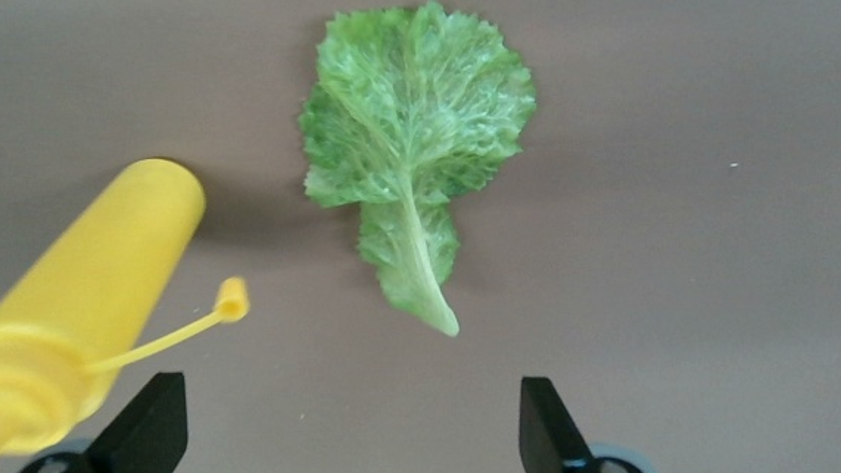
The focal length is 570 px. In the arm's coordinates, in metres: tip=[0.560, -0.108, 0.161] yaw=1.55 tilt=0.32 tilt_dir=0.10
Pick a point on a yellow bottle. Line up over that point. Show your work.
Yellow bottle: pixel (36, 367)
Spot straight below the gripper: (359, 187)
Gap right in the image ~ -0.099 m
Gap up in the image ~ -0.001 m
Image right, in the arm's axes = (cos(yaw), sin(yaw)) = (cos(1.55), sin(1.55)) = (0.021, 1.000)
Image up, in the arm's axes = (-sin(yaw), cos(yaw)) = (-1.000, 0.021)
Move = gap right * image right + gap up * image up = -0.099 * (0.021, 1.000) + (-0.001) * (-1.000, 0.021) = (-0.001, -0.099) m
Target = tip + move = (0.560, -0.108) + (-0.001, -0.099) = (0.559, -0.207) m
Length of the move = sqrt((-0.001)**2 + (-0.099)**2) = 0.099 m
Lined up before moving (within 0.02 m)? 0.099 >= 0.02, so no
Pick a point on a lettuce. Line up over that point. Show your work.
Lettuce: pixel (419, 106)
Spot straight below the gripper: (359, 187)
Gap right in the image ~ 0.030 m
Gap up in the image ~ 0.040 m
Image right, in the arm's axes = (cos(yaw), sin(yaw)) = (cos(1.55), sin(1.55)) = (0.021, 1.000)
Image up, in the arm's axes = (-sin(yaw), cos(yaw)) = (-1.000, 0.021)
Move = gap right * image right + gap up * image up = 0.030 * (0.021, 1.000) + 0.040 * (-1.000, 0.021) = (-0.039, 0.031) m
Target = tip + move = (0.560, -0.108) + (-0.039, 0.031) = (0.521, -0.077) m
Length of the move = sqrt((-0.039)**2 + 0.031**2) = 0.050 m
Lined up before moving (within 0.02 m)? 0.050 >= 0.02, so no
